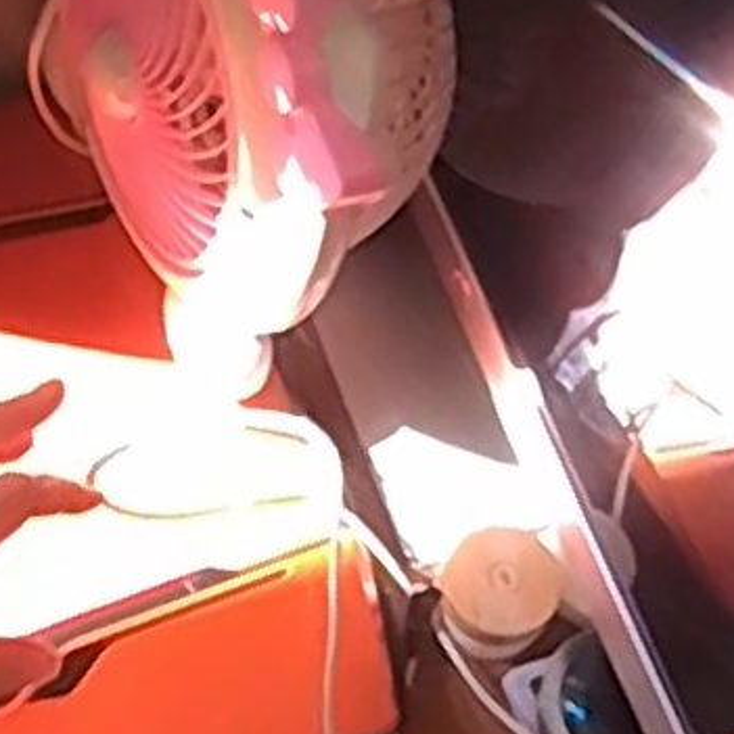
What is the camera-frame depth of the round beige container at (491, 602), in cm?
65.6
